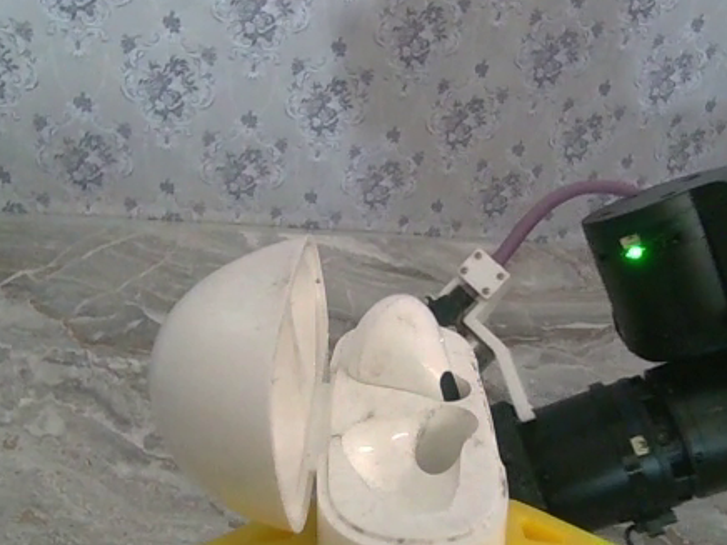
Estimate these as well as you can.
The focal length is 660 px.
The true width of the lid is 0.019 metres.
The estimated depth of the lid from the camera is 0.066 metres.
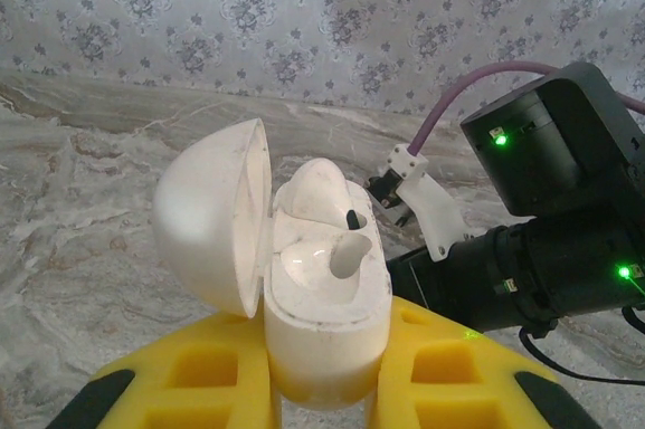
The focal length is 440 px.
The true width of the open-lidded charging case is 0.047 metres.
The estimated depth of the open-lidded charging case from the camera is 0.078 metres.
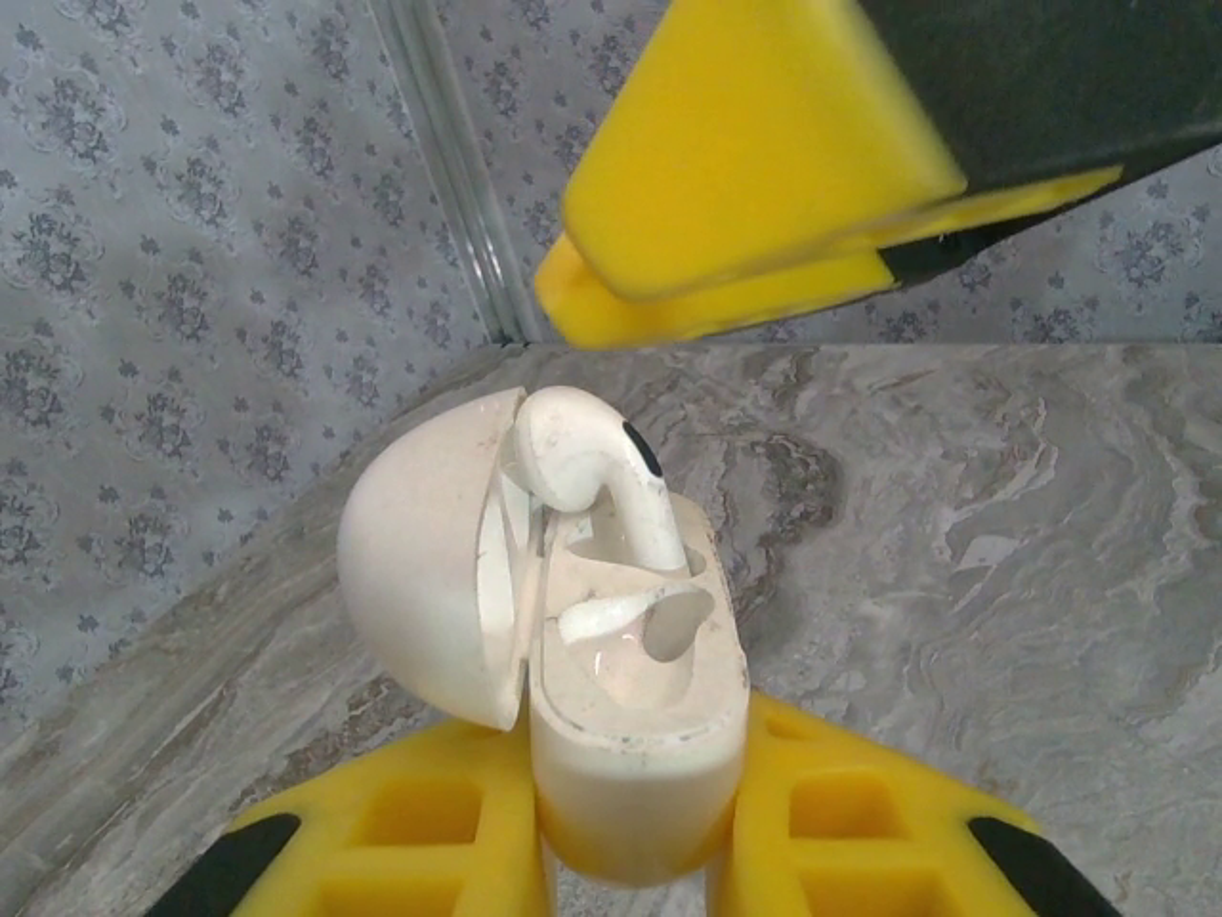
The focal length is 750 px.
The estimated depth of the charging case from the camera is 0.065 metres.
